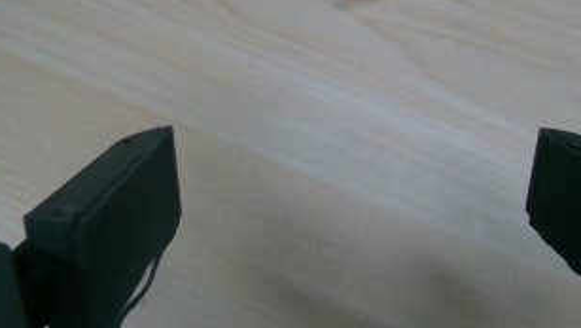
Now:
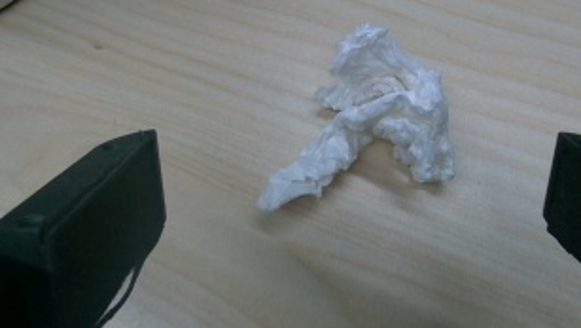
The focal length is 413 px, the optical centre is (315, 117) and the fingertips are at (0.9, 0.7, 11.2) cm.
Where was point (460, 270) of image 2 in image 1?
[493, 34]
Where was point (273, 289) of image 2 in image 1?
[352, 42]
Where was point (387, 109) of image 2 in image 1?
out of view
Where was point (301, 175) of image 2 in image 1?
out of view
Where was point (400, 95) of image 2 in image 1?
out of view
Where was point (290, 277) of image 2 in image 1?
[365, 36]
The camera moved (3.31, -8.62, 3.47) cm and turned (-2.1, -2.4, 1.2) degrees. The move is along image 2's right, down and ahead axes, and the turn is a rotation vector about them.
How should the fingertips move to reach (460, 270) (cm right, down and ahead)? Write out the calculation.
Same point in image 1: (493, 34)
Lens distortion: small
With the camera's turn undone = (493, 34) rotated by (2.1, 2.4, -1.2) degrees = (514, 12)
Shift in y = 12 − 270 = -258 px
Pixels from centre = 12 − 117 = -105 px
Depth = (focal length × move down − pixels from centre × move ahead) / shift = (413 × (-8.62) − (-105) × 3.47) / (-258) = (-3560.06 − (-364.35)) / (-258) = -3195.71 / (-258) = 12.4 cm
Right of the camera = (x − centre x) × depth / focal length = (460 − 315) × 12.4 / 413 = 4.4 cm
Down from the camera = (y − centre y) × depth / focal length = (270 − 117) × 12.4 / 413 = 4.6 cm
From the fingertips = (right, down, depth) − fingertips = (4.4, 4.6, 12.4) − (0.9, 0.7, 11.2) = (3.5, 3.9, 1.2) cm
Would closing now pinch that exact spot? no
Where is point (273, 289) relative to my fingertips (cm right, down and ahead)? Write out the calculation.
Same point in image 1: (352, 42)
Lens distortion: small
With the camera's turn undone = (352, 42) rotated by (2.1, 2.4, -1.2) degrees = (368, 25)
Shift in y = 25 − 289 = -264 px
Pixels from centre = 25 − 117 = -92 px
Depth = (focal length × move down − pixels from centre × move ahead) / shift = (413 × (-8.62) − (-92) × 3.47) / (-264) = (-3560.06 − (-319.24)) / (-264) = -3240.82 / (-264) = 12.3 cm
Right of the camera = (x − centre x) × depth / focal length = (273 − 315) × 12.3 / 413 = -1.3 cm
Down from the camera = (y − centre y) × depth / focal length = (289 − 117) × 12.3 / 413 = 5.1 cm
From the fingertips = (right, down, depth) − fingertips = (-1.3, 5.1, 12.3) − (0.9, 0.7, 11.2) = (-2.2, 4.4, 1.1) cm
Would closing now pinch that exact spot? no
